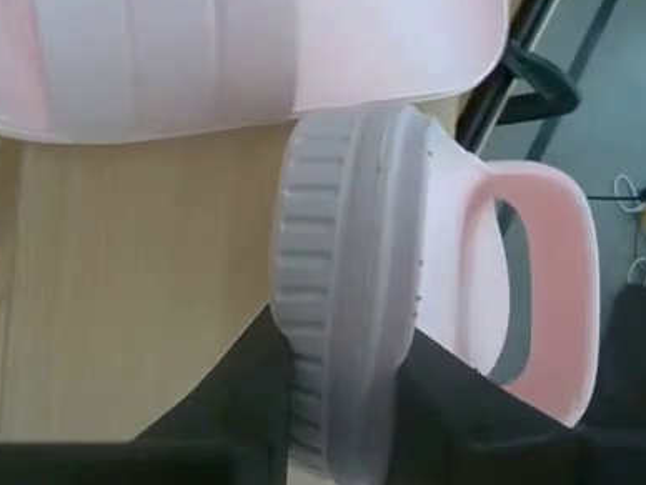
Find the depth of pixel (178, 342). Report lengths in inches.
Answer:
7.6
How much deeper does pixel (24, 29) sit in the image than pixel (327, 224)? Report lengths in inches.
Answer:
1.8
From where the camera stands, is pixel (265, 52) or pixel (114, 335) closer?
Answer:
pixel (265, 52)
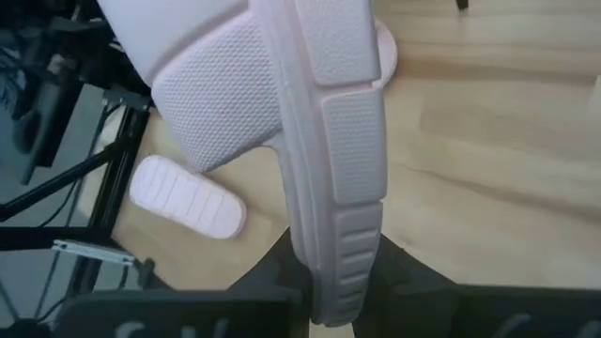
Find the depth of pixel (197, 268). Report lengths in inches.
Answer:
21.6
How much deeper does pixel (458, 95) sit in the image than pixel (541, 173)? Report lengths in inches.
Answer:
2.1
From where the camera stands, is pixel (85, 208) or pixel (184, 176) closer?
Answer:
pixel (184, 176)
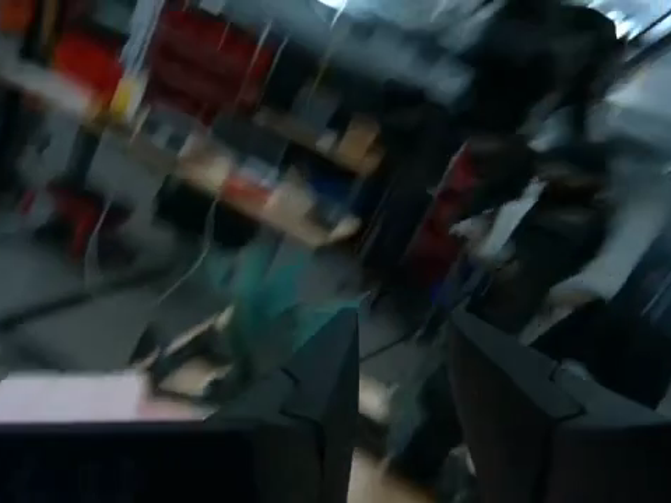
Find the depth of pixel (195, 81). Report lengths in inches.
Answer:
177.2
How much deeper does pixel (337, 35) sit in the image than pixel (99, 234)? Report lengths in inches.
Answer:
79.0
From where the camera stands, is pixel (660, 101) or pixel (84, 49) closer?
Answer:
pixel (84, 49)
